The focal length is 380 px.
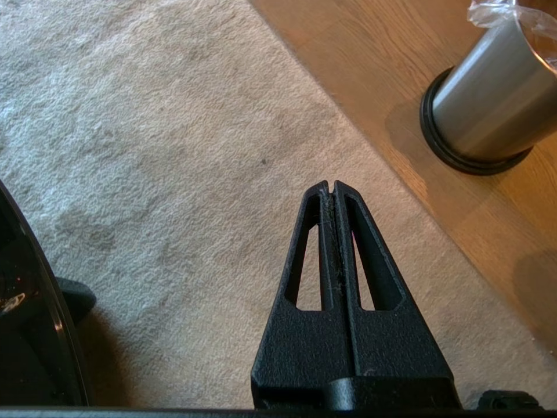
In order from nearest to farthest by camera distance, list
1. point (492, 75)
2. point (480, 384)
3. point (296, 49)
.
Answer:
point (492, 75)
point (480, 384)
point (296, 49)

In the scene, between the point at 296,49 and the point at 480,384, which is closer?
the point at 480,384

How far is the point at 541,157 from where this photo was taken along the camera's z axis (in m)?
0.719

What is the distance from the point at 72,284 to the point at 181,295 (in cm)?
17.2

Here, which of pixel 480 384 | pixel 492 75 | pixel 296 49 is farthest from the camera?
pixel 296 49

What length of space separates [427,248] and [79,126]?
0.709 metres

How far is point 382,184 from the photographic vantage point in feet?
2.348

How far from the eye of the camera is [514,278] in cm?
67.2

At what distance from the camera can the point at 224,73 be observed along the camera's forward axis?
0.777 m

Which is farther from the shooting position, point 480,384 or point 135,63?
point 135,63

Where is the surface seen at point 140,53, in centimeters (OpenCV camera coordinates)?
(-28.3, -31.8, 79.4)

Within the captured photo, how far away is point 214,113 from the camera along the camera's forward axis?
75.9cm

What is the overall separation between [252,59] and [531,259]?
0.668 m

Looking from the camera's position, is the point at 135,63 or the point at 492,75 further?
the point at 135,63

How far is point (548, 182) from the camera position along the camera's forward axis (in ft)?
2.321

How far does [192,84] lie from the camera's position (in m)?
0.774

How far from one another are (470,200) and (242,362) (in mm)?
517

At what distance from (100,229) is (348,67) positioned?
1.902 ft

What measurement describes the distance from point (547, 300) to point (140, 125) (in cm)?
83.6

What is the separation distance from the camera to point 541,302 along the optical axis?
66.2 cm

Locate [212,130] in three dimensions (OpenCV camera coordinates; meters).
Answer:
(-0.129, -0.151, 0.751)

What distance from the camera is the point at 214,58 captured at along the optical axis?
2.576 ft

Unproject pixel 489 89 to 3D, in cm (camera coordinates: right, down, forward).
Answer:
(30.8, -17.5, 53.9)
